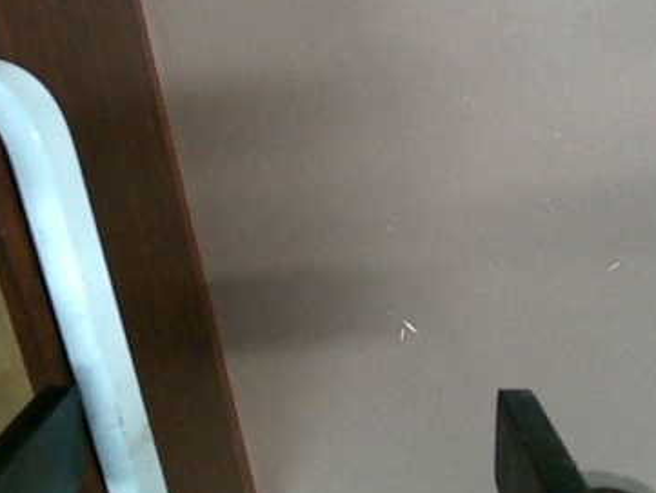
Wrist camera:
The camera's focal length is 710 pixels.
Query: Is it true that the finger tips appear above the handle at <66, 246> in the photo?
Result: no
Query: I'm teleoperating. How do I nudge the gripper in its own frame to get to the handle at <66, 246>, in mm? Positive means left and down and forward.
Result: [42, -48, -24]
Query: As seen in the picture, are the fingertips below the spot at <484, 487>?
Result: no
